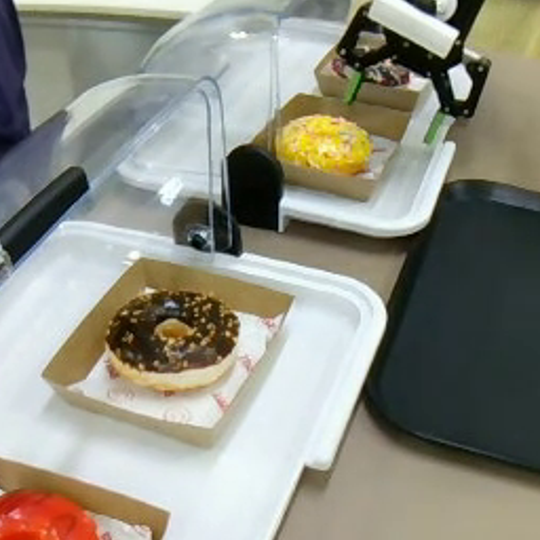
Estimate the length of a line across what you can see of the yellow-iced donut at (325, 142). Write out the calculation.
Real size ~ 9.1 cm
Edges: (278, 133), (369, 152)
Size in pixels = sqrt((369 - 278)**2 + (152 - 133)**2) = 93 px
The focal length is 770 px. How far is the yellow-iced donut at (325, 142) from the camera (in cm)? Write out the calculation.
Distance from the camera = focal length * real size / size in pixels = 770 * 9.1 / 93 = 75.3 cm
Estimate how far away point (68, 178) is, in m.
0.36
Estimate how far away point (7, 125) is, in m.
0.71
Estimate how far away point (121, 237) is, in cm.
63.0
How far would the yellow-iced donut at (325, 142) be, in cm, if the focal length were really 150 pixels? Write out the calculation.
Distance from the camera = focal length * real size / size in pixels = 150 * 9.1 / 93 = 14.7 cm
